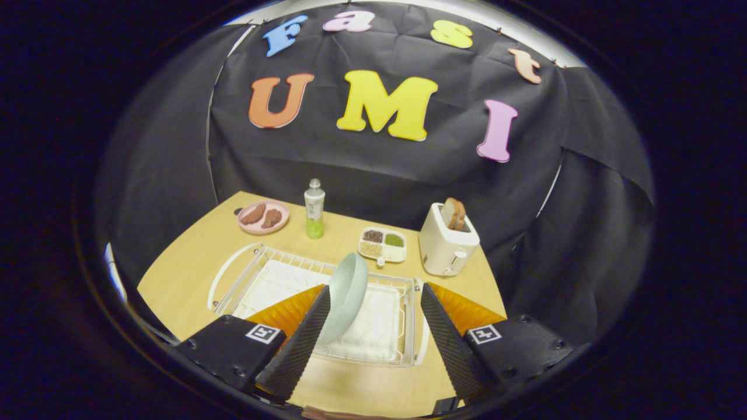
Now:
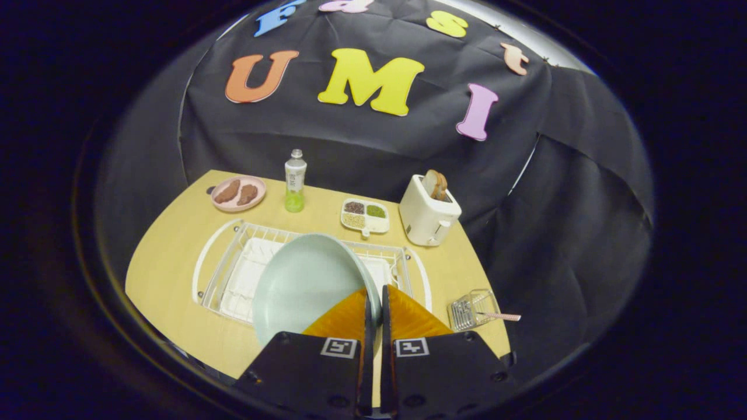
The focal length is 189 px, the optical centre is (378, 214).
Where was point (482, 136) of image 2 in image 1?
[505, 157]
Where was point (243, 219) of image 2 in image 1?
[264, 243]
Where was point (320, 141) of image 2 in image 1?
[341, 168]
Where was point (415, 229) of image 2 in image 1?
[431, 259]
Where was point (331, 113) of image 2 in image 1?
[351, 140]
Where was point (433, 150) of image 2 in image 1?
[455, 176]
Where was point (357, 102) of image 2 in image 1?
[375, 129]
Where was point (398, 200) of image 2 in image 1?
[418, 229]
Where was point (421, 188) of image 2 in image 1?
[439, 218]
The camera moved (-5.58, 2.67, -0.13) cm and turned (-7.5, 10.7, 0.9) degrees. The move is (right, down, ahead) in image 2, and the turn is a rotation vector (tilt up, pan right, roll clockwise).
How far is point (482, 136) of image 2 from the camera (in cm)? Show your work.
Match in image 1: (505, 157)
Lens distortion: too large to triangulate
Estimated depth ≈ 68.9 cm
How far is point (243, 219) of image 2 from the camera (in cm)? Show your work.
Match in image 1: (264, 243)
Lens distortion: too large to triangulate
Estimated depth ≈ 46.2 cm
